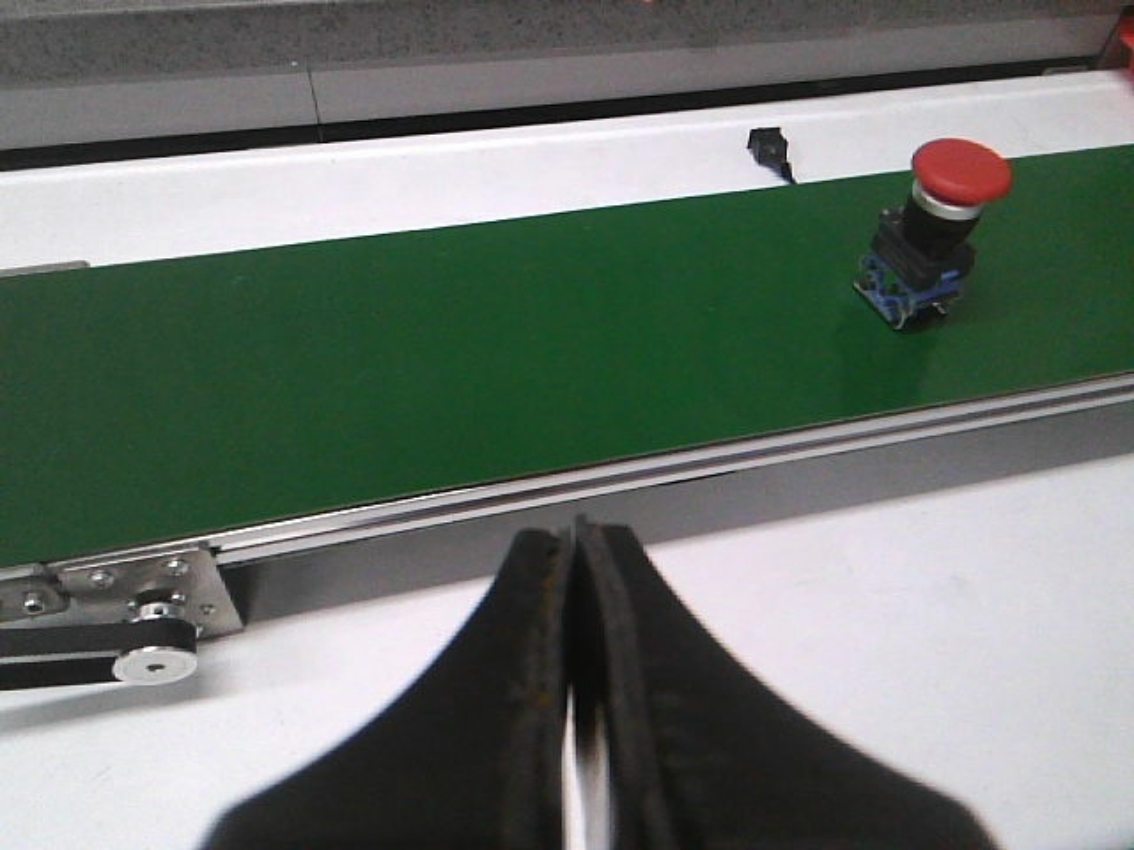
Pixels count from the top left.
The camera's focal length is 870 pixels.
- What width must the gripper clear to close on the red button at pixel (959, 172) (cm)? Roughly is fine. Format: JSON
- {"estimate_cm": 3}
- Say the depth of the red button at pixel (959, 172). Give it in cm. Roughly is fine. Format: JSON
- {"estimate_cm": 33}
